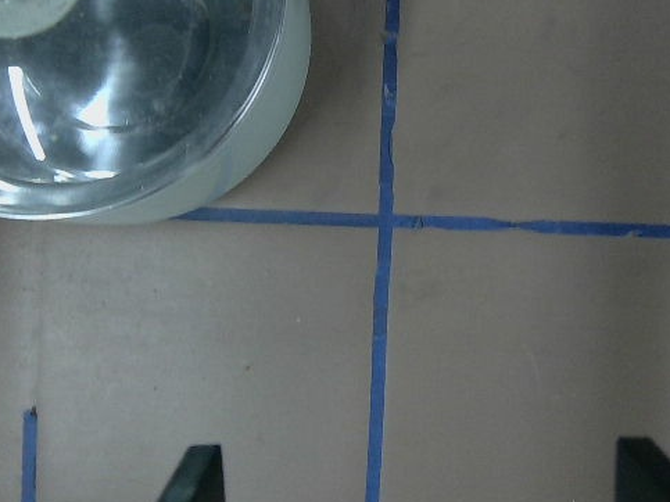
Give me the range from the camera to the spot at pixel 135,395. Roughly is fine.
approximately 0.47 meters
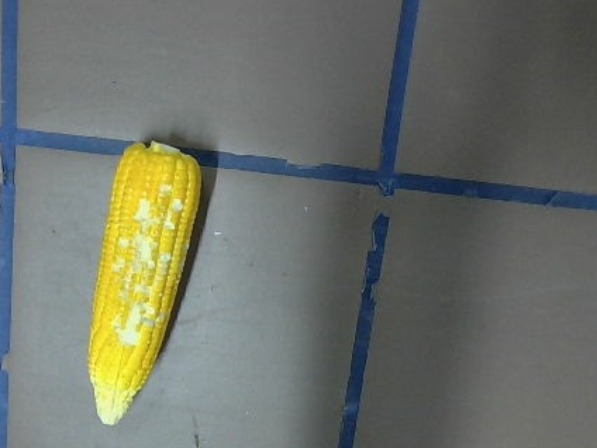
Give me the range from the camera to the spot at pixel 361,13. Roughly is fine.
approximately 0.39 meters
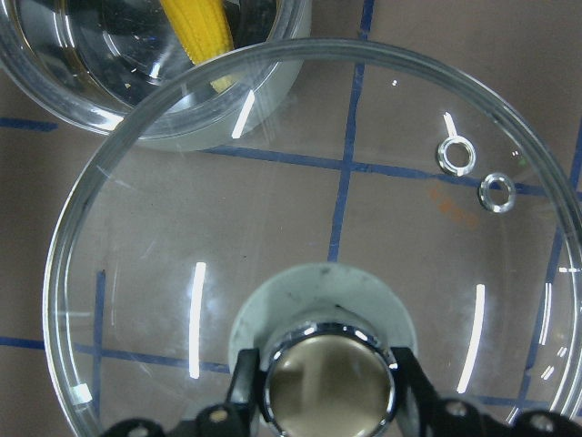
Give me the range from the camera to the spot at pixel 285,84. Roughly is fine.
approximately 0.37 meters
